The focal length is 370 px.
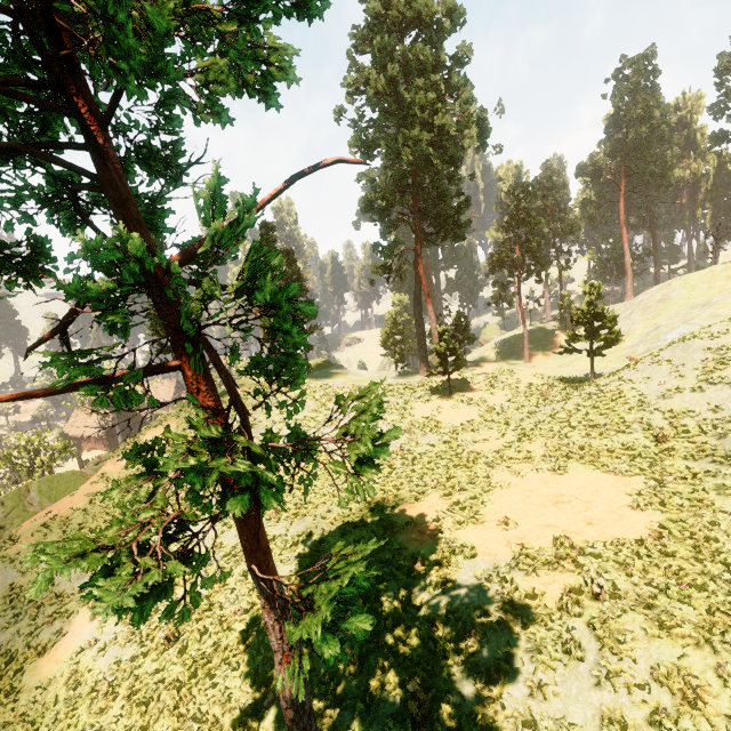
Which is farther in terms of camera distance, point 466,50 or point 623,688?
point 466,50

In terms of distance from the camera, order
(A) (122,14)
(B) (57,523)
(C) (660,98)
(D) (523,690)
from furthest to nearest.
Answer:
(C) (660,98), (B) (57,523), (D) (523,690), (A) (122,14)

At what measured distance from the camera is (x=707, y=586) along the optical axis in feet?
30.3

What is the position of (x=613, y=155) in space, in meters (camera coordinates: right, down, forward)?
(40.68, -34.32, 59.84)

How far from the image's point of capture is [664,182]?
55406 millimetres

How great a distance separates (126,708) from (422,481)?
1399cm

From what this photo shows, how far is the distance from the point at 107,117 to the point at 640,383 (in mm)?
24572

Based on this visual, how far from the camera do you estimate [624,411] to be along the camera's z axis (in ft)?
61.4

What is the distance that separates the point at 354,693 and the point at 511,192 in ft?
176

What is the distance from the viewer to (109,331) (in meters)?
7.86

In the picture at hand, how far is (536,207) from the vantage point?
5759 cm

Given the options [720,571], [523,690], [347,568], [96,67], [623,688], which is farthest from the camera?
[720,571]

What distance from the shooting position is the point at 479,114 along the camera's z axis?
109ft

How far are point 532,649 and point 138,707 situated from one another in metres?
12.4

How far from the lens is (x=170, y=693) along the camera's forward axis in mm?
11812

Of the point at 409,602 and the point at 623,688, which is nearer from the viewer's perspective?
the point at 623,688

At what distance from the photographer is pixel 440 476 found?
1920 centimetres

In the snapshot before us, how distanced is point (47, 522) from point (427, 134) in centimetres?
4029

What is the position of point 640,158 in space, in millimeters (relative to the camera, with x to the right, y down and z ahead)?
(43356, -32720, 57688)

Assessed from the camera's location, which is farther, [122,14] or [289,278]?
[289,278]

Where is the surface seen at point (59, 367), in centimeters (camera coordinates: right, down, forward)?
(-305, 2, 364)

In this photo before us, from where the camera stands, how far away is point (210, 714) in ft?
35.2

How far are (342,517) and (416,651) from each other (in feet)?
23.2
